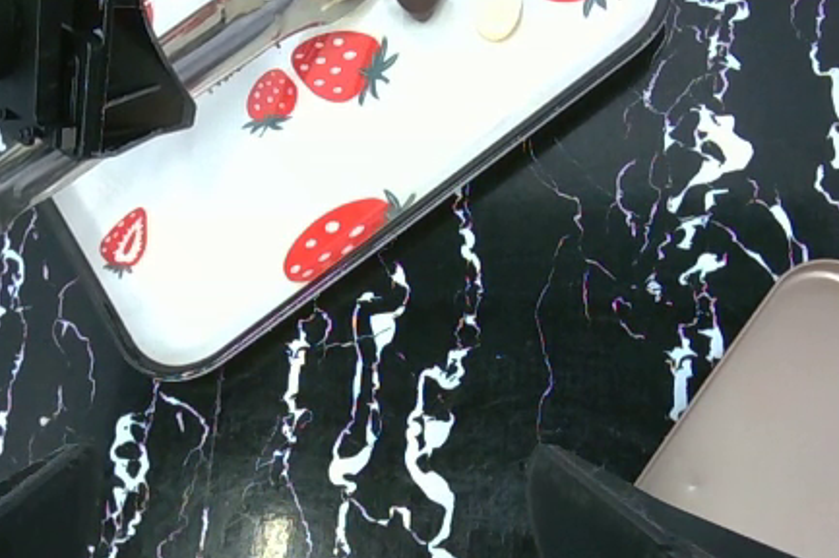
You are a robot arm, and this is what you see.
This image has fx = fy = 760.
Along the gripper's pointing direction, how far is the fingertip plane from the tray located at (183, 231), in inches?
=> 10.6 inches.
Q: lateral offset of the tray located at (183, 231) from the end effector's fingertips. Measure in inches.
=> 3.0 inches to the left.
